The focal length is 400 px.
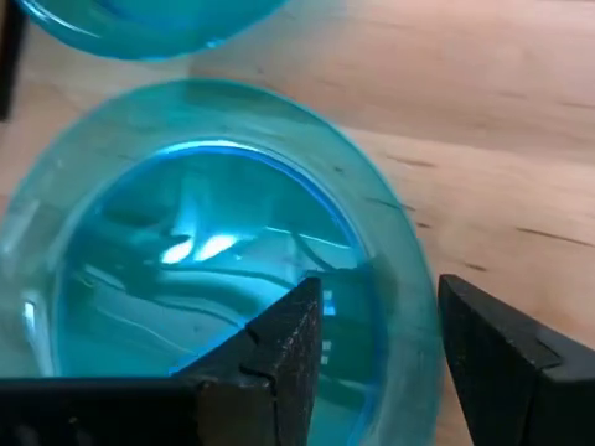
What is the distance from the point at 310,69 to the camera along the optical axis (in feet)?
0.43

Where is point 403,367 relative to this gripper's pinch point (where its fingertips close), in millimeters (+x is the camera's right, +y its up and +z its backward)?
(8, -24, -8)

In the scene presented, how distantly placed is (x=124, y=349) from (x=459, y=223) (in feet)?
0.40

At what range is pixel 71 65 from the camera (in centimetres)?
16.7

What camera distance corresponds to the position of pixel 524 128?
4.20 inches

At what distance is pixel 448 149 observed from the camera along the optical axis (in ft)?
0.37

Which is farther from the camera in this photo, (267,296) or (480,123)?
(267,296)

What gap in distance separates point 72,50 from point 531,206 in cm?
17.6

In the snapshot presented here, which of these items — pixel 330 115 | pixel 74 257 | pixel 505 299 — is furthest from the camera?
pixel 74 257

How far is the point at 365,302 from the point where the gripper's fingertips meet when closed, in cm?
1.5

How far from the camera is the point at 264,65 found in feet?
0.45

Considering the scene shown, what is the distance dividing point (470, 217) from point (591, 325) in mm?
43

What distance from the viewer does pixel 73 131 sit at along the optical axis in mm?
165

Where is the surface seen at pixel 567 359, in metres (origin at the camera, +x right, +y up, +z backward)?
(0.042, -0.021, -0.058)

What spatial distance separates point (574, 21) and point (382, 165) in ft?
0.22

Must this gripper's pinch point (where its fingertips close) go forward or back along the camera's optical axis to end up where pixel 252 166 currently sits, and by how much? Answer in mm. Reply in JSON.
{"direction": "forward", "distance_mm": 29}

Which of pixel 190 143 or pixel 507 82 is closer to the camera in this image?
pixel 507 82

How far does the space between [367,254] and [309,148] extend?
0.04 m

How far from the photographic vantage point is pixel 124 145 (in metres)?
0.15

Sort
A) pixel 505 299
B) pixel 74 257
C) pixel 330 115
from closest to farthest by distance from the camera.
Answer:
pixel 505 299
pixel 330 115
pixel 74 257

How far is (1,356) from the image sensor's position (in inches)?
6.76

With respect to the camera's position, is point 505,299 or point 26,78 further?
point 26,78

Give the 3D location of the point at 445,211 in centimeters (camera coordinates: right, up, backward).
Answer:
(4.3, 0.3, -11.4)

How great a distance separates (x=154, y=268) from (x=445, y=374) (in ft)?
0.34

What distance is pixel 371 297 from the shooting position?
12.0 centimetres

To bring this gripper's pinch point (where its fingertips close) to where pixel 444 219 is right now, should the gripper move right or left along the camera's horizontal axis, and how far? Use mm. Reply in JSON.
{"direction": "right", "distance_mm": 20}

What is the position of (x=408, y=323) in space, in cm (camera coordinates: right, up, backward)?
(3.3, -3.0, -11.6)
